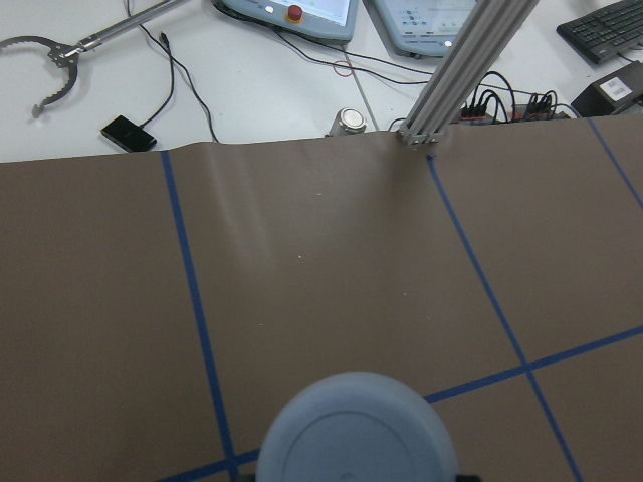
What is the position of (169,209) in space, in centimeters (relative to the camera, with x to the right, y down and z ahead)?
(-19.3, -4.2, 59.1)

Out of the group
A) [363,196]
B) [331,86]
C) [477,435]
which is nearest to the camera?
[477,435]

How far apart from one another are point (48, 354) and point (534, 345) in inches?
22.48

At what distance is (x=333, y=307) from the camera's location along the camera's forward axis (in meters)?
0.571

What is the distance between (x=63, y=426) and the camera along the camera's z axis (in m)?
0.464

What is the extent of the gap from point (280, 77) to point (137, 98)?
0.846 ft

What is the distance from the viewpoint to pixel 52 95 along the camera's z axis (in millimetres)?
748

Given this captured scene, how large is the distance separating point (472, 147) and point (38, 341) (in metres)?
0.643

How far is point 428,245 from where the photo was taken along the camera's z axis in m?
0.636

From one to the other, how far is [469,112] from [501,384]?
526 millimetres

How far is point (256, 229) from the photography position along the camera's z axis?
600 mm

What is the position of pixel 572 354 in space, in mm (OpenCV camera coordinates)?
(324, 145, 601)

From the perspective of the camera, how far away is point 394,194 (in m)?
0.666

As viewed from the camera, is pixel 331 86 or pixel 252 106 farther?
pixel 331 86

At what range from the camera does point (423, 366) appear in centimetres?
55.8

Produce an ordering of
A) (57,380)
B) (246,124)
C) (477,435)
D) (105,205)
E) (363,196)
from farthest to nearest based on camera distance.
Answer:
(246,124) > (363,196) > (105,205) > (477,435) > (57,380)

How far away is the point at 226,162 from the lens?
638mm

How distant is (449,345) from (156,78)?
2.132 feet

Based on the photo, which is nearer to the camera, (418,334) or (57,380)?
(57,380)

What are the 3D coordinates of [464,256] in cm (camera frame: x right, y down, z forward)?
(19.6, 1.9, 63.9)

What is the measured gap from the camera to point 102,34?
0.816 metres

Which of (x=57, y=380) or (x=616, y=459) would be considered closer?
(x=57, y=380)

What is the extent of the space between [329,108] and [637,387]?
63.9cm
